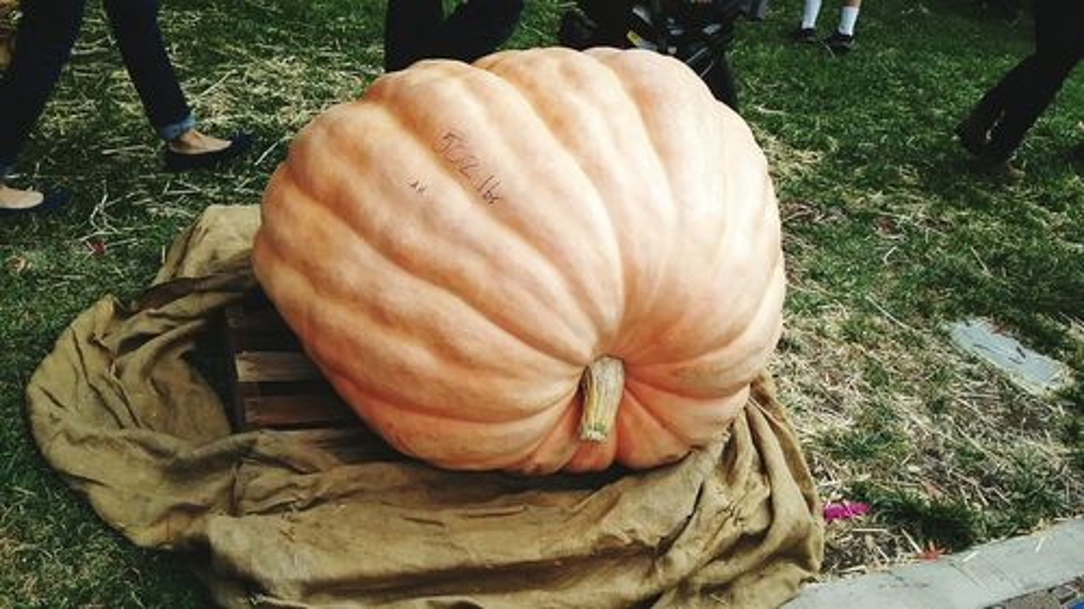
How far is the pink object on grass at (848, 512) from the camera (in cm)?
279.5
